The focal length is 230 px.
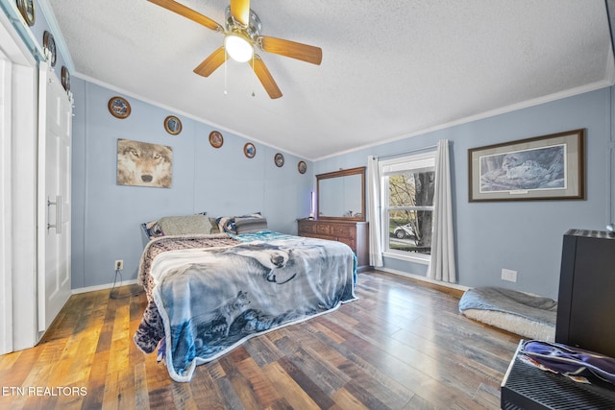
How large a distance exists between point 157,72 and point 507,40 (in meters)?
3.49

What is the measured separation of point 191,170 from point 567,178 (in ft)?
15.5

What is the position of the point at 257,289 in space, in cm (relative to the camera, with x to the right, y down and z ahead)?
(-43, 73, 199)

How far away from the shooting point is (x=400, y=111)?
9.71 feet

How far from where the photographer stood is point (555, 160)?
2.37 m

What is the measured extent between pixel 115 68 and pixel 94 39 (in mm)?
417

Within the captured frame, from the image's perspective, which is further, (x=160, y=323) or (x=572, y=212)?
(x=572, y=212)

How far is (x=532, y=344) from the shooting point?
0.94 metres

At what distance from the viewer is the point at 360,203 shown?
4328 mm

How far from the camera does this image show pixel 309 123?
3.61 metres

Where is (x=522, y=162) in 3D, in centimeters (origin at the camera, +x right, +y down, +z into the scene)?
(240, -47, 257)

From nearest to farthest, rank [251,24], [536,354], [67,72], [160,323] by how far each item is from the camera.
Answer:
[536,354] < [160,323] < [251,24] < [67,72]

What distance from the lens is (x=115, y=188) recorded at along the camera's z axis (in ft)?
10.3

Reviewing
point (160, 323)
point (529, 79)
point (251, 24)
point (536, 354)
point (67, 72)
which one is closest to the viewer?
point (536, 354)

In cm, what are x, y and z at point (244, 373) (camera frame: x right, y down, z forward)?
(-41, 110, 150)

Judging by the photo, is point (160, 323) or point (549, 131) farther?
point (549, 131)

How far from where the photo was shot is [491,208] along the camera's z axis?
2.79 m

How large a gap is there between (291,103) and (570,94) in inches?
115

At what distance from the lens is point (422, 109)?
9.39 ft

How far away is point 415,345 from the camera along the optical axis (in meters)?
1.82

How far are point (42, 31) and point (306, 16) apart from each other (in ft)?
7.46

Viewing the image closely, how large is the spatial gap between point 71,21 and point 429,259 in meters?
4.88

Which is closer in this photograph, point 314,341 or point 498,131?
point 314,341
